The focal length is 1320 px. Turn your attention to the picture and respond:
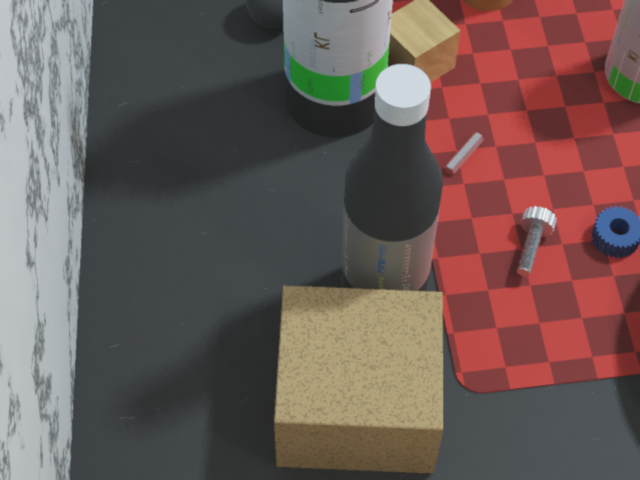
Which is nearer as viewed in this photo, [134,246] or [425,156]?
[425,156]

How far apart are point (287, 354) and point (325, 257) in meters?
0.136

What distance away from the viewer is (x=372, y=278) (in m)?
0.852

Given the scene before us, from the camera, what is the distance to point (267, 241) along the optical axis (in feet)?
3.095

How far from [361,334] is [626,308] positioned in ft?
0.683

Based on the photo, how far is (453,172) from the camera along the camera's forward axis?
96.8 cm

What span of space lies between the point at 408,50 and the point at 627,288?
0.775 feet

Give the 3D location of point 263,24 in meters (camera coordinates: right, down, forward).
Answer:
(-0.044, -0.168, 1.029)

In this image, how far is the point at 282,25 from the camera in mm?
1032

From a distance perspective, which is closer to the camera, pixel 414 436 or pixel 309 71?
pixel 414 436

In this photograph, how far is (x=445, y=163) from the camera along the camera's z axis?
3.208ft

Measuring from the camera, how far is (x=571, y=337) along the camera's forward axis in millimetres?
903

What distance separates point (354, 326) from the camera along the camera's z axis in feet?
2.712

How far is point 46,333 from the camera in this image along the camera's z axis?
78.8 cm

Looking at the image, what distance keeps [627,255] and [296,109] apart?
0.264 m

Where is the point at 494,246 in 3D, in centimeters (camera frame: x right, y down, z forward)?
(12.4, 0.5, 94.0)

